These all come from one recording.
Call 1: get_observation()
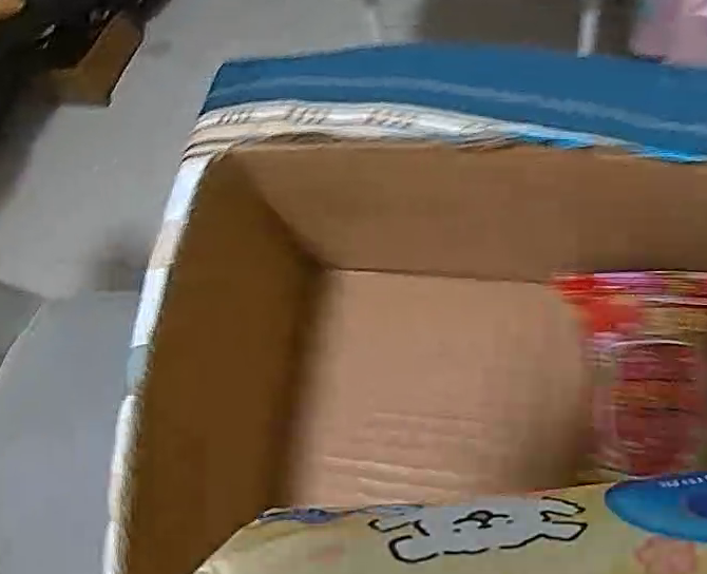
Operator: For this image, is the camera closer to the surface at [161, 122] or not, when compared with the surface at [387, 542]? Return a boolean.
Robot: false
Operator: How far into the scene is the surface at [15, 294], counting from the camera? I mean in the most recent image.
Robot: 78.2 cm
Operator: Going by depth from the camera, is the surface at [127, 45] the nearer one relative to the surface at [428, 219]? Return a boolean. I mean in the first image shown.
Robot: false
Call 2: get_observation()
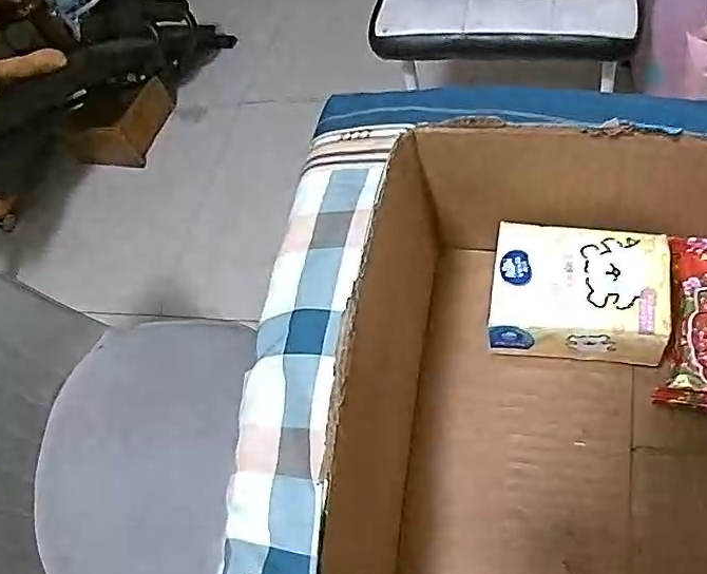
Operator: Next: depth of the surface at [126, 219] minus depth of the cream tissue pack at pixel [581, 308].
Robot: 127.7 cm
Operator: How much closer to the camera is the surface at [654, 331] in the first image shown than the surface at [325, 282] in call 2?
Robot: 16.8 cm
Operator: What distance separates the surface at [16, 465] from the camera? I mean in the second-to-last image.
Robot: 72.5 cm
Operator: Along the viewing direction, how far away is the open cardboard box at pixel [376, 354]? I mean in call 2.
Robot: 29.6 cm
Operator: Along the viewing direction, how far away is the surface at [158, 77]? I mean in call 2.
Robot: 165.1 cm
